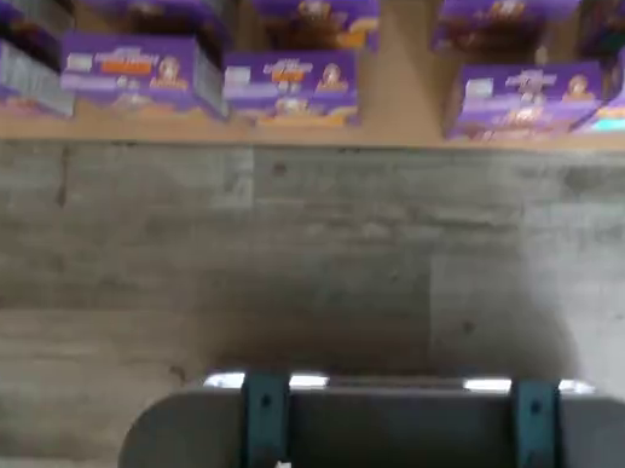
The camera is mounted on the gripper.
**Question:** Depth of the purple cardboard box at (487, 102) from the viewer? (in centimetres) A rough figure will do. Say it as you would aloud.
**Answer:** seventy-two centimetres

